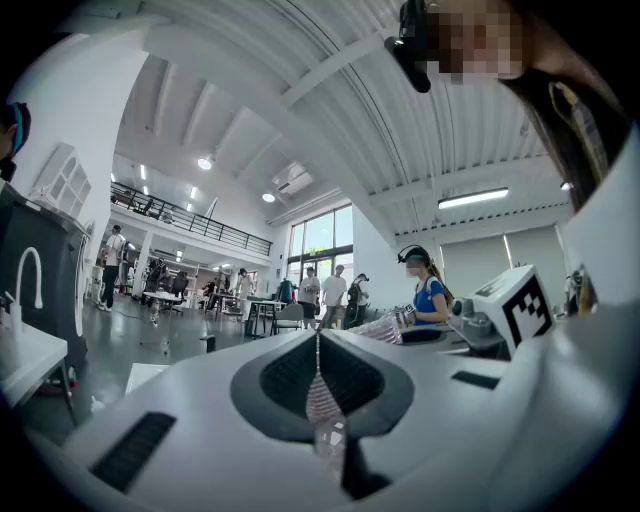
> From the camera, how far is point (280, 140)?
~4066mm
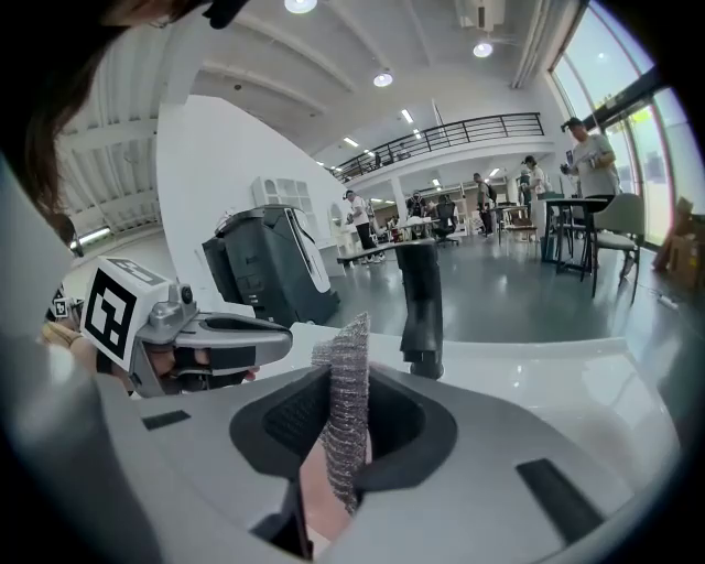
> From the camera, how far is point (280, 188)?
~2282mm
